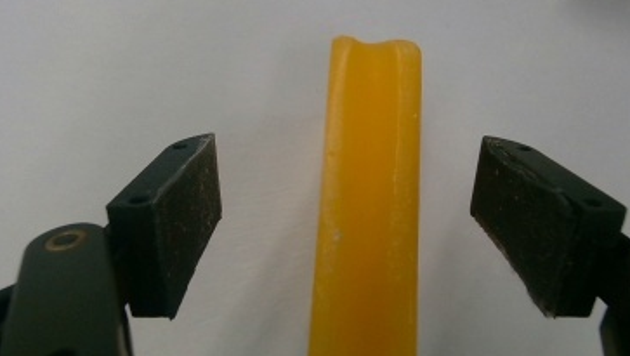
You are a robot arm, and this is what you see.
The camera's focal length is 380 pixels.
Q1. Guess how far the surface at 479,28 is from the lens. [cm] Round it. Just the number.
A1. 19

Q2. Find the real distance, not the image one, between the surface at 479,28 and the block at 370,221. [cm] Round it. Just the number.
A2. 14

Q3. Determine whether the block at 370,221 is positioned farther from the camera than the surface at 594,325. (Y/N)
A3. N.

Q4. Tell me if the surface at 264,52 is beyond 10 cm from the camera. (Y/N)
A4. Y.

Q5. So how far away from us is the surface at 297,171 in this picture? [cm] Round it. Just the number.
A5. 18

